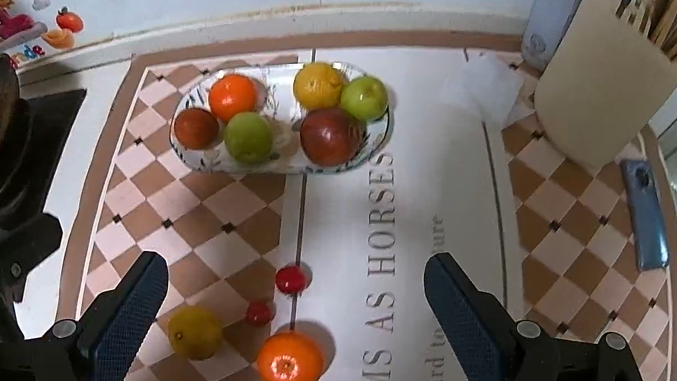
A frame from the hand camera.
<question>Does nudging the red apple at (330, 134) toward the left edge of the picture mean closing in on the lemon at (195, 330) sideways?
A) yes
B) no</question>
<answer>A</answer>
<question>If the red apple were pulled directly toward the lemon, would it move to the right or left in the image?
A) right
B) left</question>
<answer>B</answer>
